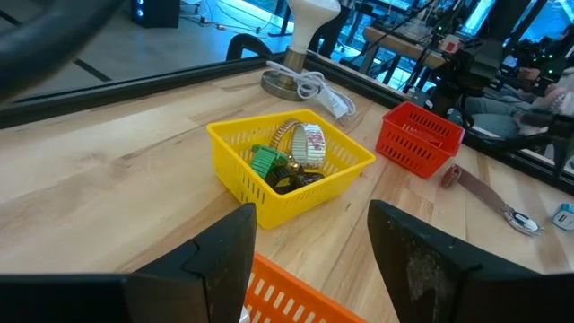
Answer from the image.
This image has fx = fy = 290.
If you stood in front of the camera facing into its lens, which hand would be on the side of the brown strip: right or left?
Left

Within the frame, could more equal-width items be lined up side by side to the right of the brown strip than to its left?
No

